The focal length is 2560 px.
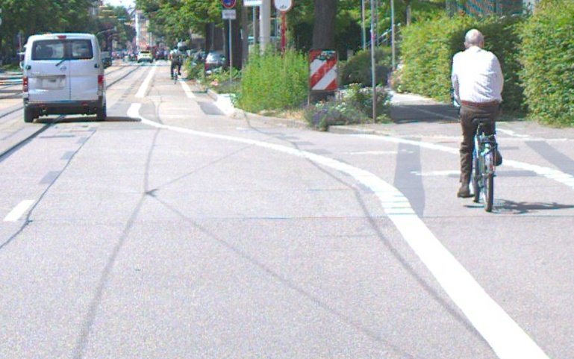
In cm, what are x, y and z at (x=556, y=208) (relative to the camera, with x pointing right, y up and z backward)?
(246, -26, -2363)

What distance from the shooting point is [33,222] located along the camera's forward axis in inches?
865

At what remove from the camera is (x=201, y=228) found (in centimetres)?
2122

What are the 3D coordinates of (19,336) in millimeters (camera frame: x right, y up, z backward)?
(-1412, -826, -13478)

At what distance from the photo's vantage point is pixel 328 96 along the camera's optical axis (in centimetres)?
5273

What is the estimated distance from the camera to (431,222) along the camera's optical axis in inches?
869

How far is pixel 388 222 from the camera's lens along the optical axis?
868 inches

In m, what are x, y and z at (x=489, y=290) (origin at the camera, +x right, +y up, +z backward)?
(1.30, -0.71, -16.62)

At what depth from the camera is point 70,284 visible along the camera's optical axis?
1651cm

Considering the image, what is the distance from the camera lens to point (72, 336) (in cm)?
1355

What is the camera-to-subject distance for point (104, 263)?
17967 mm

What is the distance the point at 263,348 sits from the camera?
13401mm
